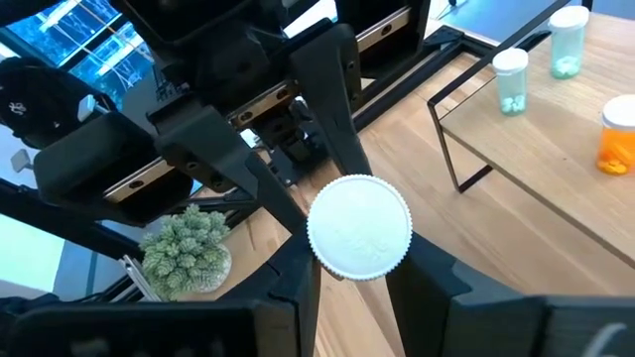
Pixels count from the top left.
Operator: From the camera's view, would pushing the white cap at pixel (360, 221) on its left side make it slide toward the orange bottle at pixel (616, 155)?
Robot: Yes
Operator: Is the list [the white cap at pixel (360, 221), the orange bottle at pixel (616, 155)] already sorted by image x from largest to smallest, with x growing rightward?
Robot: No
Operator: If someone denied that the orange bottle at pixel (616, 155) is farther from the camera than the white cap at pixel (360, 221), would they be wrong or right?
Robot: Wrong
